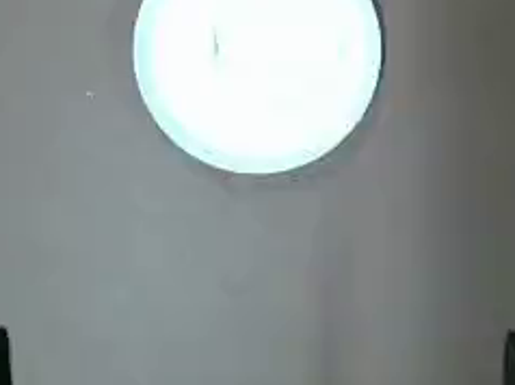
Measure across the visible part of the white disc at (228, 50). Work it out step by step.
Actual size: about 18.5 cm
Edges: (135, 50), (381, 50)
Apparent size = 381 - 135 = 246 px
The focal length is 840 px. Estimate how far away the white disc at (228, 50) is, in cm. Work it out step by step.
Depth = focal length * actual size / apparent size = 840 * 18.5 / 246 = 63.2 cm
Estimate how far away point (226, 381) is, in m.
0.646
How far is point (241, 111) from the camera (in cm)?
63.8
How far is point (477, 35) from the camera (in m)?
0.642
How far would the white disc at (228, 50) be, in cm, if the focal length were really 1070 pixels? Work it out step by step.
Depth = focal length * actual size / apparent size = 1070 * 18.5 / 246 = 80.5 cm
